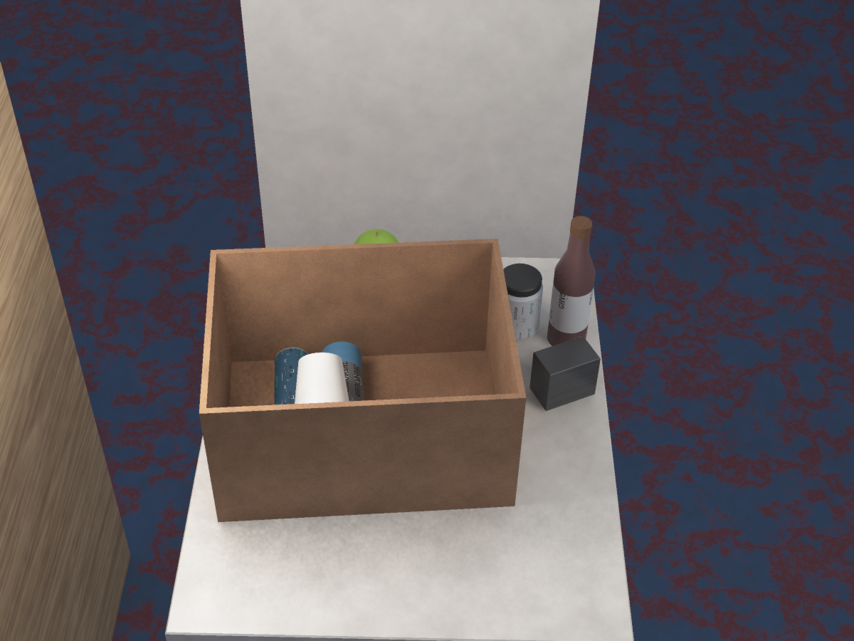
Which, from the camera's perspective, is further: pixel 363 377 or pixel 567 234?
pixel 567 234

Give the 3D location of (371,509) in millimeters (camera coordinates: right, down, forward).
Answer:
(-75, 254, 1671)

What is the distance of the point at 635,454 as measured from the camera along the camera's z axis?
2911 mm

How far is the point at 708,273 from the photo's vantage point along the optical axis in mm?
3362

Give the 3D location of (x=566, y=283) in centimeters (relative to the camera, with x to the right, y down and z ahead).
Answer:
(20.3, -5.3, 180.6)

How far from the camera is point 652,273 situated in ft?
11.013

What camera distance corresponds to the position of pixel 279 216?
242.1 cm

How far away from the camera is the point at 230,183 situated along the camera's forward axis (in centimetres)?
360.8

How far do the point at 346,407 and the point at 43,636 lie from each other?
0.889 m

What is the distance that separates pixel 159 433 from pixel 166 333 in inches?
13.06

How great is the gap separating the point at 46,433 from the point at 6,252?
0.360m

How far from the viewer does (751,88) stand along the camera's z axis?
3.990 meters

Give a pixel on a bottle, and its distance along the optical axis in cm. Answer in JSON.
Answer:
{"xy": [572, 286], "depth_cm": 180.5}

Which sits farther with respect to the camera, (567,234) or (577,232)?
(567,234)

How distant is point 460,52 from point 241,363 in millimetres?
689

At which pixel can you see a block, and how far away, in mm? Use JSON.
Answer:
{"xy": [564, 373], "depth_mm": 1770}

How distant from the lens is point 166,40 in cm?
414.1

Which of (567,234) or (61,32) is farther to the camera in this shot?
(61,32)

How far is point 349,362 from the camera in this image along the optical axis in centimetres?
179.3
